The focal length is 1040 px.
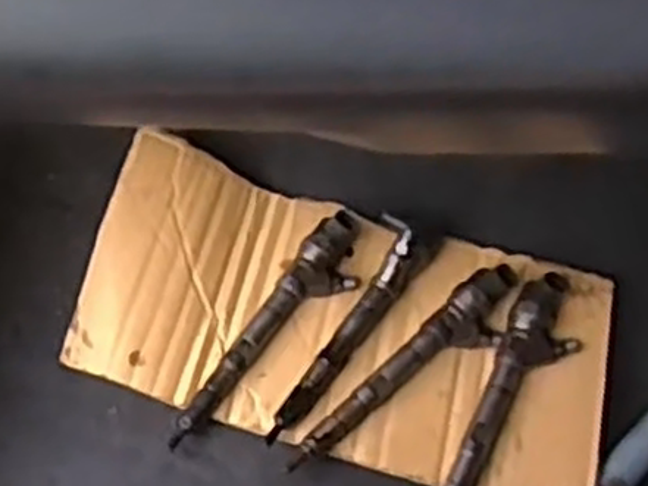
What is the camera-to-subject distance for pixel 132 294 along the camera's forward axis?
776mm

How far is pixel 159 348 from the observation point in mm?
766

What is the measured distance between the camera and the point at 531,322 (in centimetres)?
80.3

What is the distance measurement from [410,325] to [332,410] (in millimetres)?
96

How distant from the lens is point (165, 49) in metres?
0.171

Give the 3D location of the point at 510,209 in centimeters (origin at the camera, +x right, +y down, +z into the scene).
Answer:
(15.0, -3.0, 92.6)

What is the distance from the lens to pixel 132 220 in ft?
2.598

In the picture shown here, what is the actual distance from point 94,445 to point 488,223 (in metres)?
0.387

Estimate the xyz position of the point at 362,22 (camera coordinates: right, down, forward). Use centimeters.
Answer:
(0.5, -3.5, 16.9)

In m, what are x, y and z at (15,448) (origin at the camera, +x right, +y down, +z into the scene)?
(-0.226, 0.151, 0.736)

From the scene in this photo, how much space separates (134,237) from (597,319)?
34.9 centimetres

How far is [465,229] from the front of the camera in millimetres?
923

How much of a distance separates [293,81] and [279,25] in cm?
1.1

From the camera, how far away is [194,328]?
0.783 metres

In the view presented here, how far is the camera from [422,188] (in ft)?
2.983

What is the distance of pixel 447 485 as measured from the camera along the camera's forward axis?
75.4cm
